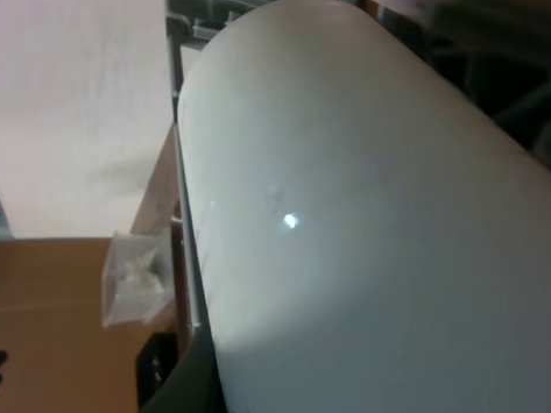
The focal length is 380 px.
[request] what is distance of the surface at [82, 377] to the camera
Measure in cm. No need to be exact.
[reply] 107 cm
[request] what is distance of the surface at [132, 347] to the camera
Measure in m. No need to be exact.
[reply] 1.13 m
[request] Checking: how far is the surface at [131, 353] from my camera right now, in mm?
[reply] 1150 mm
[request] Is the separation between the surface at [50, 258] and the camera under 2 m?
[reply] yes
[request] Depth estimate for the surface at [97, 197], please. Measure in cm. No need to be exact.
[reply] 97 cm
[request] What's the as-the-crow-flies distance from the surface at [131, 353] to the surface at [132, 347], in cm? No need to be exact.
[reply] 4 cm
